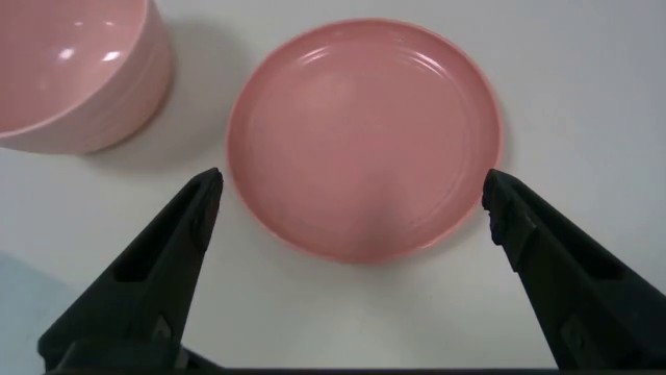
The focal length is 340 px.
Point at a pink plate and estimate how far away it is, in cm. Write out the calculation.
Position in the image: (364, 136)
Opposite edges: (309, 252), (416, 27)
Apparent size = sqrt((416 - 309)**2 + (252 - 27)**2) = 249 px
Actual size ~ 16.9 cm
Distance = focal length * actual size / apparent size = 340 * 16.9 / 249 = 23.1 cm
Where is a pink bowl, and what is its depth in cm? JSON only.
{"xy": [86, 60], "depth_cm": 28.1}
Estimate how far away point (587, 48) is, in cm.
23.1
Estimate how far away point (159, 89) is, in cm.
22.9
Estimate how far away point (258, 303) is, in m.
0.201
